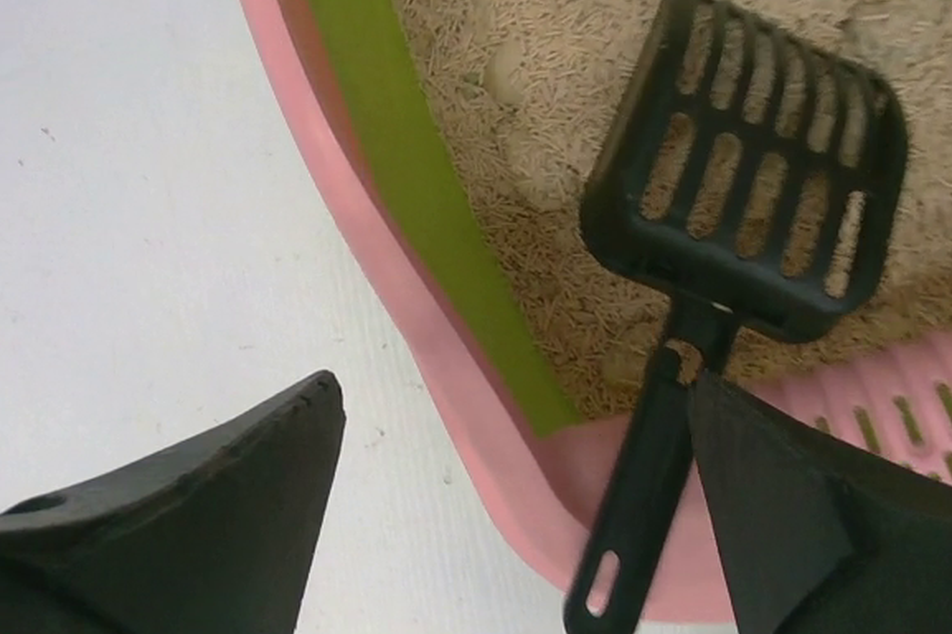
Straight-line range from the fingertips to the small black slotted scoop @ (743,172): 10.6 cm.
